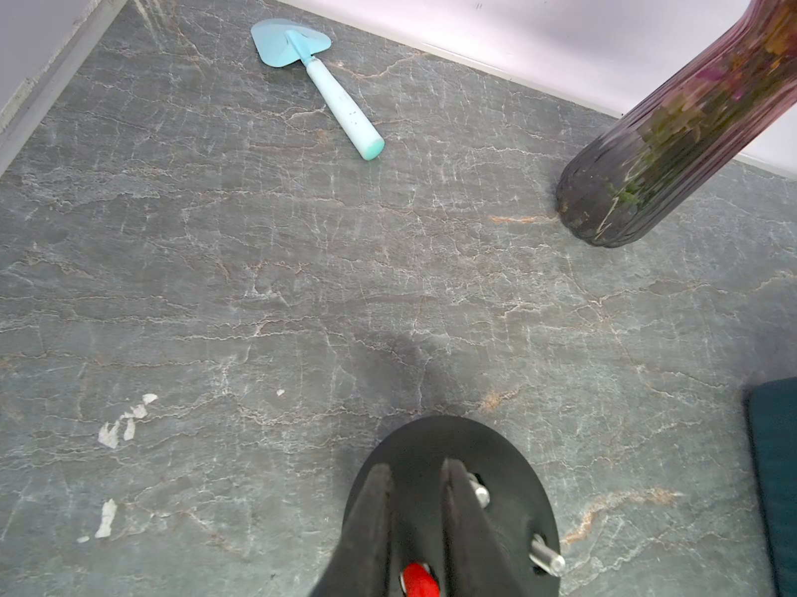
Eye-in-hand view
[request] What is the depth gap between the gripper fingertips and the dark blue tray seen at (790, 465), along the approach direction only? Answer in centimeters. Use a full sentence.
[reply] Looking down the gripper's axis, the fingertips are behind the dark blue tray seen at (790, 465) by 12.9cm.
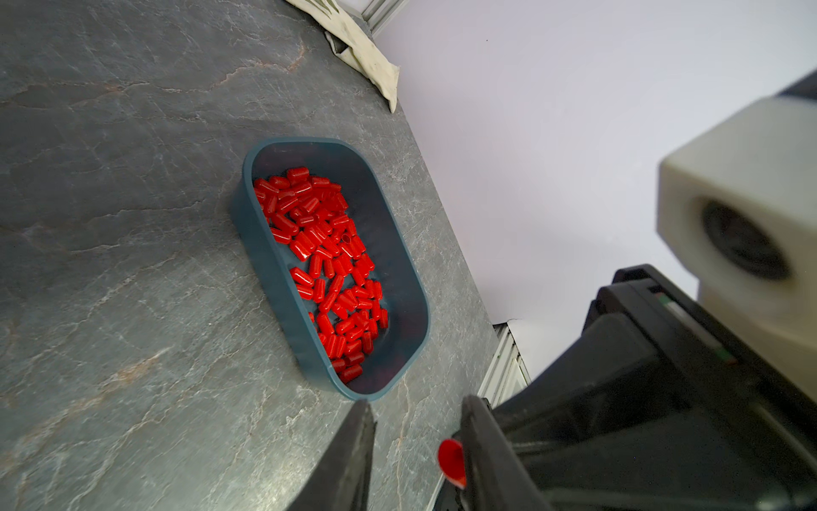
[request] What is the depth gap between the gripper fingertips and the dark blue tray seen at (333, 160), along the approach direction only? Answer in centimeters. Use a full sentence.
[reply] Looking down the gripper's axis, the fingertips are behind the dark blue tray seen at (333, 160) by 28.9cm.
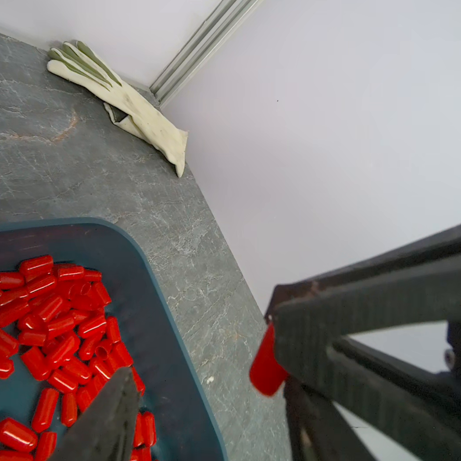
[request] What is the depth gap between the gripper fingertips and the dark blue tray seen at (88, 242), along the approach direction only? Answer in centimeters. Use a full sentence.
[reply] Looking down the gripper's axis, the fingertips are behind the dark blue tray seen at (88, 242) by 16.6cm.
